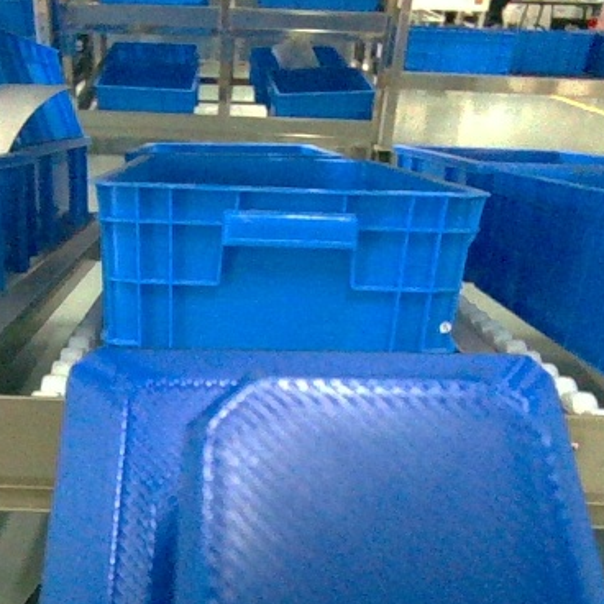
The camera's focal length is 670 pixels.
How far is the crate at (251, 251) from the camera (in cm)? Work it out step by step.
True span ~ 28.8 cm
Edges: (104, 249), (464, 255)
Apparent span = sqrt((464 - 104)**2 + (255 - 249)**2) = 360 px
Depth = focal length * true span / apparent span = 670 * 28.8 / 360 = 53.6 cm
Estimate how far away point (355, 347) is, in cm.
56.2
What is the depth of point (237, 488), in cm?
7.0
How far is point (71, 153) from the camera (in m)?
1.185
